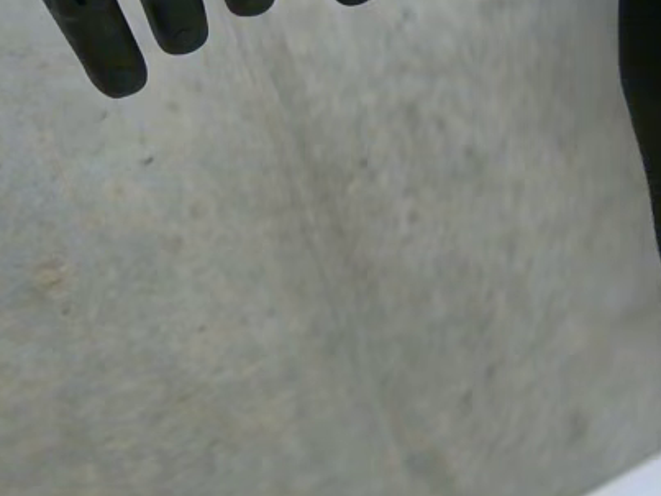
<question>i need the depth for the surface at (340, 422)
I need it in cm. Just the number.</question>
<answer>65.2</answer>
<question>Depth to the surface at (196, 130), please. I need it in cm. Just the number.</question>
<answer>65.4</answer>
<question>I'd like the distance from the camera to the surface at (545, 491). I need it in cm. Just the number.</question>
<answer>69.3</answer>
